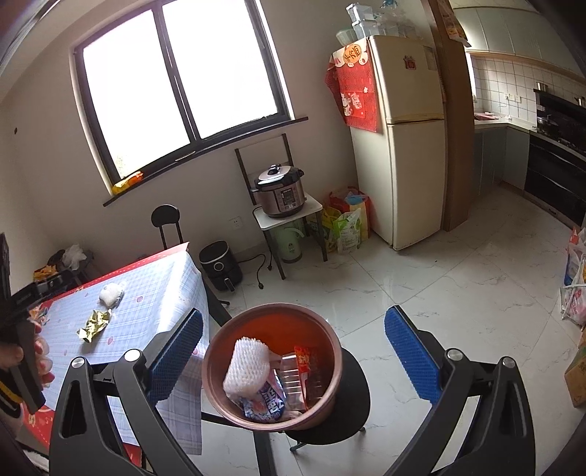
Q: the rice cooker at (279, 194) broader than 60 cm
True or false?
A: False.
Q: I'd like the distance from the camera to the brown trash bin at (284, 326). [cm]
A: 45 cm.
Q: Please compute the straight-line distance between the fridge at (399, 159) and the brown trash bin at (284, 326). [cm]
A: 108 cm.
